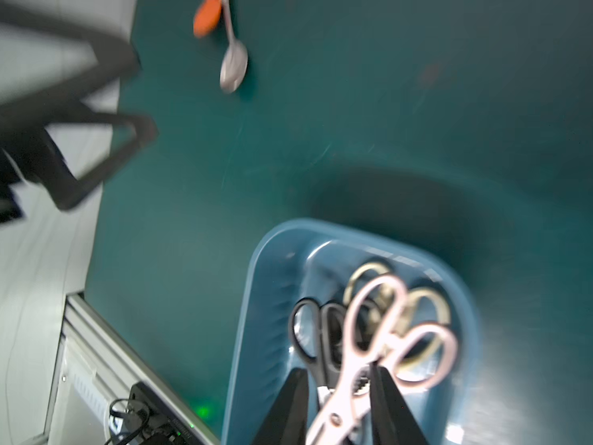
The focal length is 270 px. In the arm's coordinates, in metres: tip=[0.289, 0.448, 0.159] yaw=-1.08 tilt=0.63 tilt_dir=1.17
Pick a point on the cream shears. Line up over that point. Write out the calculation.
Cream shears: pixel (429, 309)
Where the gripper would land: (325, 390)
Offset right in the picture: about 0.026 m
Offset up in the picture: about 0.000 m
Picture right, in the arm's axes = (cos(yaw), sin(yaw)) = (cos(-1.08), sin(-1.08)) = (0.471, -0.882)
Picture up, in the arm's axes = (-sin(yaw), cos(yaw)) = (0.882, 0.471)
Move = offset right * picture right + offset up * picture up = 0.026 * (0.471, -0.882) + 0.000 * (0.882, 0.471) = (0.012, -0.023) m
Goal = tip + move = (0.289, 0.448) + (0.012, -0.023) = (0.301, 0.425) m
Length of the move = sqrt(0.012^2 + (-0.023)^2) = 0.026 m
Already lined up (within 0.02 m)? 0.026 >= 0.02, so no
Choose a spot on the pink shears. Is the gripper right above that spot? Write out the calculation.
Pink shears: pixel (380, 331)
Where the gripper would land: (325, 390)
Offset right in the picture: about -0.006 m (measured parallel to the ground, though from here the point appears right of the landing spot)
Offset up in the picture: about -0.014 m (measured parallel to the ground, though from here the point appears above the landing spot)
Picture right, in the arm's axes = (cos(yaw), sin(yaw)) = (cos(-1.08), sin(-1.08)) = (0.471, -0.882)
Picture up, in the arm's axes = (-sin(yaw), cos(yaw)) = (0.882, 0.471)
Move = offset right * picture right + offset up * picture up = -0.006 * (0.471, -0.882) + (-0.014) * (0.882, 0.471) = (-0.015, -0.001) m
Goal = tip + move = (0.289, 0.448) + (-0.015, -0.001) = (0.274, 0.447) m
Length of the move = sqrt((-0.015)^2 + (-0.001)^2) = 0.015 m
Lined up (within 0.02 m)? 0.015 < 0.02, so yes
